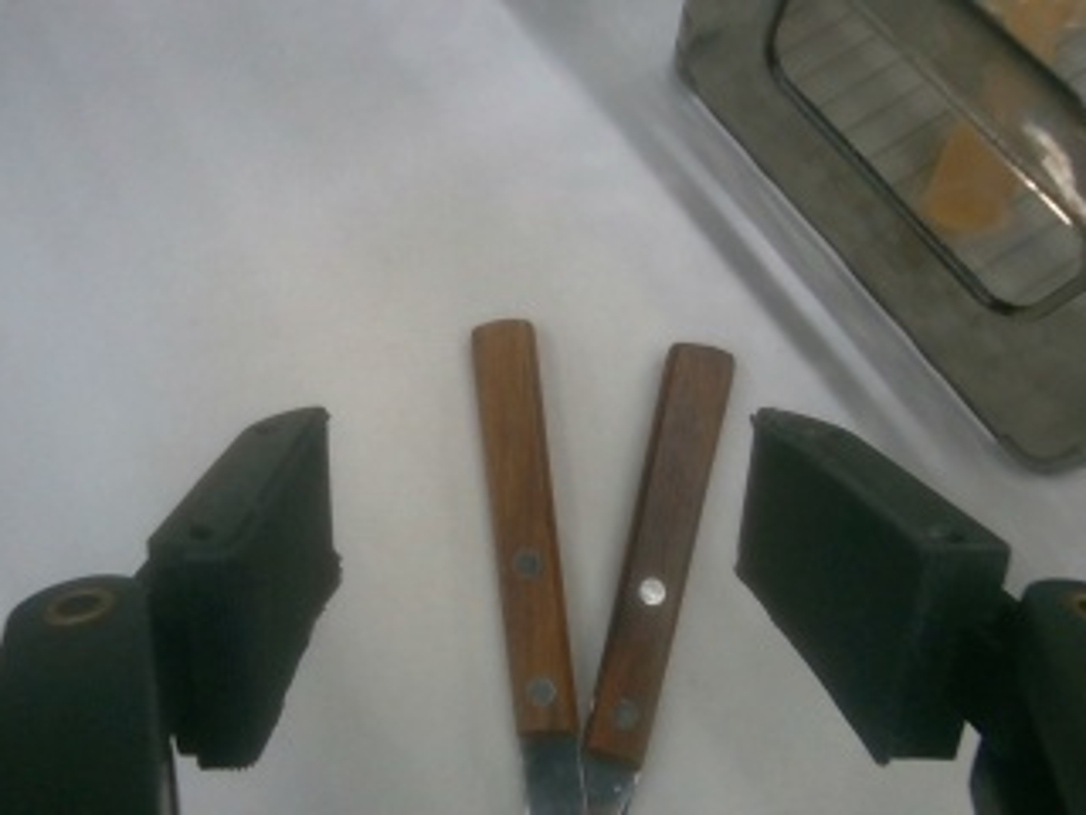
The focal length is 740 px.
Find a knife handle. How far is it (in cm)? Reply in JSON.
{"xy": [503, 341], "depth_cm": 18.6}
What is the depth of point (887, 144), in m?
0.155
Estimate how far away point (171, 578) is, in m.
0.068
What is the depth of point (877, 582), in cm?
7.3
